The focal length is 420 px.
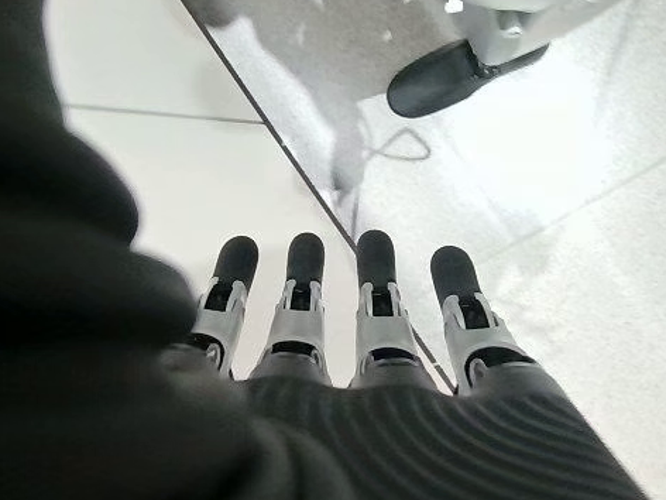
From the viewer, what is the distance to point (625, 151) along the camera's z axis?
1.529ft

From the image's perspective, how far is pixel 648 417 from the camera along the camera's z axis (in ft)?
1.69

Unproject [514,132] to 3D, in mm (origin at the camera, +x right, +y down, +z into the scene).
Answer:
(202, -132, 487)

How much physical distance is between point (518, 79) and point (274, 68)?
28.2 cm

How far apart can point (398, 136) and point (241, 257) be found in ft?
1.37

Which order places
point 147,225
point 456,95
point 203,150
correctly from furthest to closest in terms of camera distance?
point 456,95 > point 203,150 > point 147,225

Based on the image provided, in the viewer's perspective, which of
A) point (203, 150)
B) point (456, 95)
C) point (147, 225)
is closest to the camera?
point (147, 225)

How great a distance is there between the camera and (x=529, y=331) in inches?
20.69

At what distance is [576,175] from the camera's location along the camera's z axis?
0.48m

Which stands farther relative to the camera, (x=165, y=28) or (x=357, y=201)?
(x=357, y=201)

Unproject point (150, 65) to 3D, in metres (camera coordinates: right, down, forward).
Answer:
(-0.145, -0.146, 0.326)

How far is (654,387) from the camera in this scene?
51.0 cm

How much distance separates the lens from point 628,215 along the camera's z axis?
47.7cm

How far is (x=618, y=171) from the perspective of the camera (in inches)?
18.52

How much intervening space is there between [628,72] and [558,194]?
13.6cm

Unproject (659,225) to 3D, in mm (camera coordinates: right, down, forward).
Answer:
(351, -27, 474)

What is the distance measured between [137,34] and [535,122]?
41.0cm

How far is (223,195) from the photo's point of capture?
1.008 feet

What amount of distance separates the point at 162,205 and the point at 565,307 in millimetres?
473

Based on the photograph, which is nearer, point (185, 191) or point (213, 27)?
point (185, 191)

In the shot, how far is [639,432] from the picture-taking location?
521mm

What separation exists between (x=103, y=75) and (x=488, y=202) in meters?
0.41
